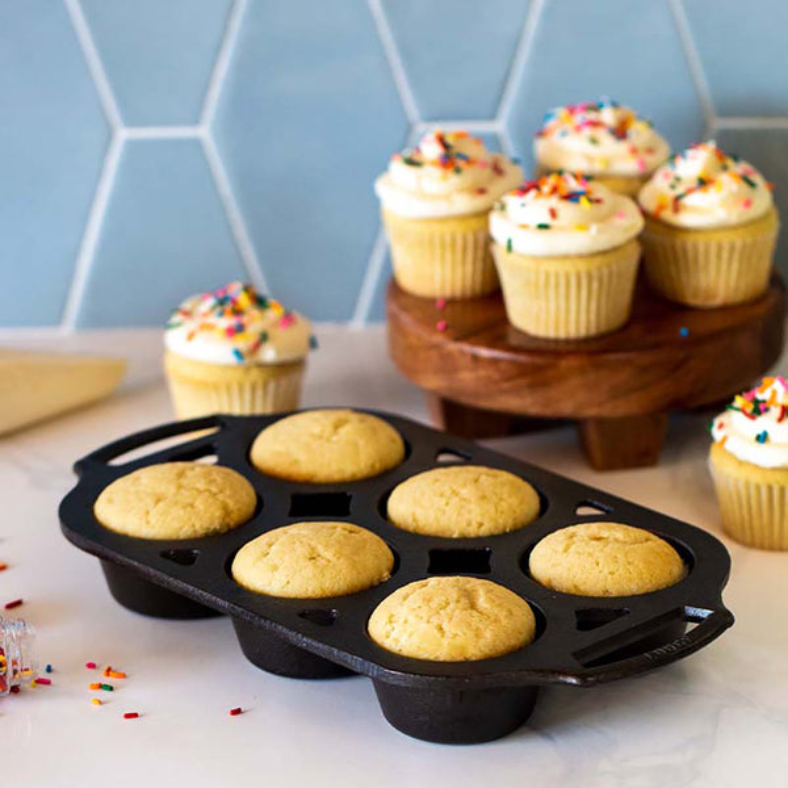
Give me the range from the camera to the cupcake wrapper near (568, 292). Measured from the camera, the cupcake wrapper near (568, 292) is 42.1 inches away.
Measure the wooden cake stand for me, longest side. The longest visible dimension of the wooden cake stand is 7.3 inches.
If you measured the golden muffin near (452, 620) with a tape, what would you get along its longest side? The longest visible dimension of the golden muffin near (452, 620) is 2.6 inches.
